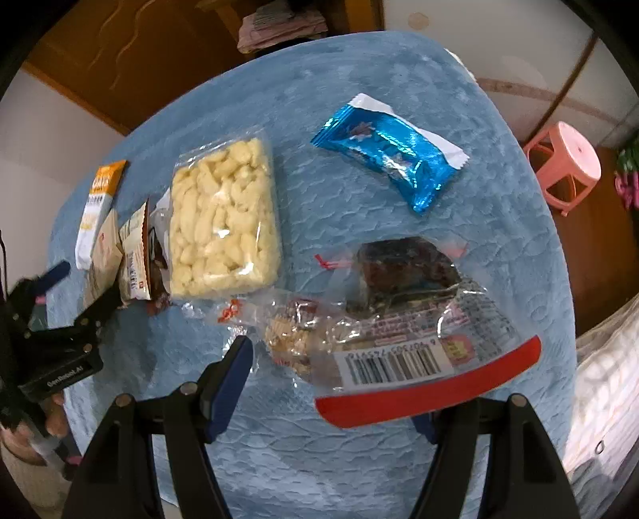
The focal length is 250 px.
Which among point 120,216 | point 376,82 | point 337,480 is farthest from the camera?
point 120,216

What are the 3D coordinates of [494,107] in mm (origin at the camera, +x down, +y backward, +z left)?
(-129, -118, -135)

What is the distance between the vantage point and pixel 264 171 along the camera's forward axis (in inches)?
4.61

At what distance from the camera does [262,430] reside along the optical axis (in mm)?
125

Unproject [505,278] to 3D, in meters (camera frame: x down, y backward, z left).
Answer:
(0.002, -0.108, -0.103)

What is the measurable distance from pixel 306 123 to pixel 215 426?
0.174 meters

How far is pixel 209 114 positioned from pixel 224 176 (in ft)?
0.359

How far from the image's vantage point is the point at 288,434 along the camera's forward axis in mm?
122

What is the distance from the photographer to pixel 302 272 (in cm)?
13.1

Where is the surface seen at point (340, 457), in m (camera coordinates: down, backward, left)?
(0.108, -0.114, -0.012)

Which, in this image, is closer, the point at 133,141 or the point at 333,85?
the point at 333,85

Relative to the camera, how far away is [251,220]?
0.112 meters

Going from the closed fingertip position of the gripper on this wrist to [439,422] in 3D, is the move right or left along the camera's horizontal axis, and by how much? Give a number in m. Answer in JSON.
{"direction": "right", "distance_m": 0.037}

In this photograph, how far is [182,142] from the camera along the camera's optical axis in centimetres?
16.7

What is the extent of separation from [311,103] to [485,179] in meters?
0.128

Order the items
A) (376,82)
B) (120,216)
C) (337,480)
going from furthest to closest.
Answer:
(120,216) > (376,82) > (337,480)

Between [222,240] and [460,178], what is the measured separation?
137 millimetres

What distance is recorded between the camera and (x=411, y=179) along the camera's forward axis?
0.114m

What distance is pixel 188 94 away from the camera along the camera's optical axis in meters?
0.180

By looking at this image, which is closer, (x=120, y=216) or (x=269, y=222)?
(x=269, y=222)

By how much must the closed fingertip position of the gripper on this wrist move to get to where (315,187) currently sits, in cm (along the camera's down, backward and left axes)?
(-8.7, -0.6, 0.4)

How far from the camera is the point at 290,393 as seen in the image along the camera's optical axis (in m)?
0.125

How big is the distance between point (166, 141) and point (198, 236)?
14.8 centimetres

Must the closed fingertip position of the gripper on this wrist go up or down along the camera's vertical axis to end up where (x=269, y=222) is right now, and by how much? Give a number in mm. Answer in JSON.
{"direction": "up", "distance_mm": 61}

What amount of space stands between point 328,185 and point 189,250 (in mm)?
85

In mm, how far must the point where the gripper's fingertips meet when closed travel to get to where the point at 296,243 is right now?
56
